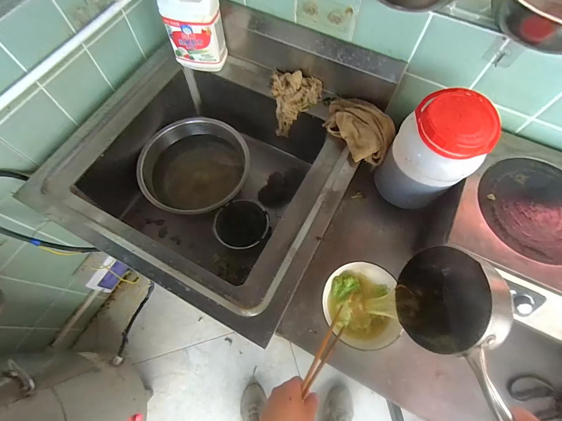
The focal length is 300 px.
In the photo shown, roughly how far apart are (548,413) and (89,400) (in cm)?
111.2

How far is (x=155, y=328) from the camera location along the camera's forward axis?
1.256 m

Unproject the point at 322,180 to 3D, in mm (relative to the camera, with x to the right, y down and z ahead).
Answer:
(101, -72, 730)

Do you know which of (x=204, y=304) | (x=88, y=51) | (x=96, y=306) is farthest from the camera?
(x=96, y=306)

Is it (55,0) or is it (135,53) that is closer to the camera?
(55,0)

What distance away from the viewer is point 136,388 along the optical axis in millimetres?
1077

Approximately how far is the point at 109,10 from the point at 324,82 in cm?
57.3

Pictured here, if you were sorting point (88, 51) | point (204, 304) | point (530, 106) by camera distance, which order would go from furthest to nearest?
point (88, 51), point (530, 106), point (204, 304)

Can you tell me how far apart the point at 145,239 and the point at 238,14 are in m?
0.628

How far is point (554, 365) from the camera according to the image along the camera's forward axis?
65.9 cm

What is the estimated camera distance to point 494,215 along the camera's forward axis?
2.081 ft

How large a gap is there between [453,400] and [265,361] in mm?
802

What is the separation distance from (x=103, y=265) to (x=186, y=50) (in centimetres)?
77.5

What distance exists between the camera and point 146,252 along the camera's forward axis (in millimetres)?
655

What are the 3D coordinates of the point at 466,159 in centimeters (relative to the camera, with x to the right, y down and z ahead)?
(37.3, -10.2, 60.6)

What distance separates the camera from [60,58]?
2.237ft

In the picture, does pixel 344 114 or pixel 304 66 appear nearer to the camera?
pixel 344 114

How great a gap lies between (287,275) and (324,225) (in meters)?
0.139

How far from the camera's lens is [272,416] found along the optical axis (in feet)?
1.429

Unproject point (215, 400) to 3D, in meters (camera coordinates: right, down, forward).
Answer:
(-0.269, 0.783, 1.246)

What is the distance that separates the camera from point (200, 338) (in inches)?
51.69

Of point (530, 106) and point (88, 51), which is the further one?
point (88, 51)

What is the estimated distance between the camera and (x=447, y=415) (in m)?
0.623
